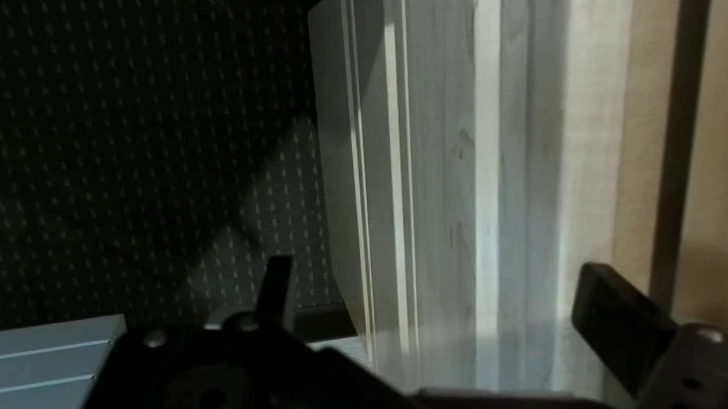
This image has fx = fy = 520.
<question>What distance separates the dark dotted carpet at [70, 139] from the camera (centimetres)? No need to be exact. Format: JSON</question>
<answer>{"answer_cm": 77}</answer>
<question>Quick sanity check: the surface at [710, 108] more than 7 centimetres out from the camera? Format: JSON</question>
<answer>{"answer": true}</answer>
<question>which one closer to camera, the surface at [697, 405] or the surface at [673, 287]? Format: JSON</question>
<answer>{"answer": "surface at [697, 405]"}</answer>
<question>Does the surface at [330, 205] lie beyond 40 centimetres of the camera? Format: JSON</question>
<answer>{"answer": true}</answer>
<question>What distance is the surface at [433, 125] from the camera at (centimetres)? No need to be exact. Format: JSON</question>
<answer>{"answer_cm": 27}</answer>
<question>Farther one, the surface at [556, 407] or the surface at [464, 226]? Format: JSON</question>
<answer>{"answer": "surface at [464, 226]"}</answer>
